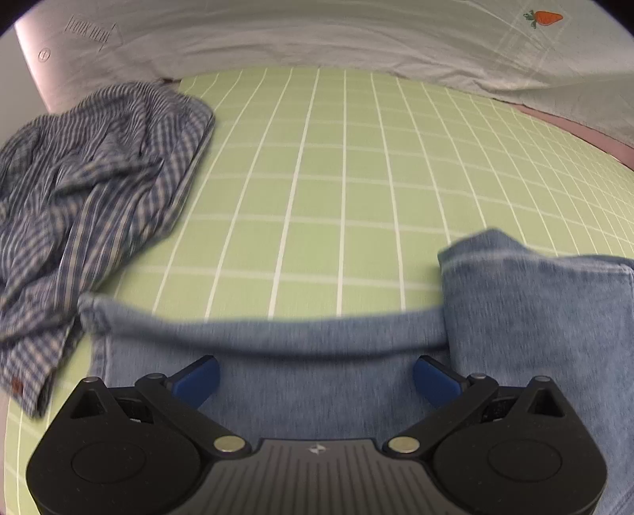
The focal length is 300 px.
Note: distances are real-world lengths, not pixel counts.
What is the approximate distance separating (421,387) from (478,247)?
8.4 centimetres

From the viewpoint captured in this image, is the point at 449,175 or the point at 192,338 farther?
the point at 449,175

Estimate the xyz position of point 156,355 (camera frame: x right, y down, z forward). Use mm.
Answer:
(-89, 36, 147)

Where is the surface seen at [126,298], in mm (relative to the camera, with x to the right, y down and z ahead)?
(-129, 6, 173)

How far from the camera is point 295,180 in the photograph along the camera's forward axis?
223 millimetres

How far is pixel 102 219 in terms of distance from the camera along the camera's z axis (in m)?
0.17

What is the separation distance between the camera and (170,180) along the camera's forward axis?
0.667ft

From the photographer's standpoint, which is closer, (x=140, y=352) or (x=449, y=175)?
(x=140, y=352)

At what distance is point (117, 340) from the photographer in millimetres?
147

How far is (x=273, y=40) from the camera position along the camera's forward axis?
0.32 metres

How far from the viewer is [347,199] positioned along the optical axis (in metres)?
0.21

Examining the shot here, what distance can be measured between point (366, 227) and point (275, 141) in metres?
0.13

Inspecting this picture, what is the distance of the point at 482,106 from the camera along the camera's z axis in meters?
0.32

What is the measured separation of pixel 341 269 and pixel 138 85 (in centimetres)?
39.4

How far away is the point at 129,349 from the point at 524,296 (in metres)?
0.22

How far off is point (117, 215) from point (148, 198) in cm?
2.8

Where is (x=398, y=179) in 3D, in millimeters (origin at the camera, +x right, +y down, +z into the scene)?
(67, -91, 225)

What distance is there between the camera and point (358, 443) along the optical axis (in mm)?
62

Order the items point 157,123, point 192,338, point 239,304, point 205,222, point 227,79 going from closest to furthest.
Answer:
1. point 192,338
2. point 239,304
3. point 205,222
4. point 157,123
5. point 227,79

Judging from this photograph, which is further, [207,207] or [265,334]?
[207,207]

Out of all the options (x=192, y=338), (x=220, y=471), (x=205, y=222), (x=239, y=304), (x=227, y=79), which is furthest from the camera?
(x=227, y=79)

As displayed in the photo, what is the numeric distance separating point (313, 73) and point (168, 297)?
36.8 cm

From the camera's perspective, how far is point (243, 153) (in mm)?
243
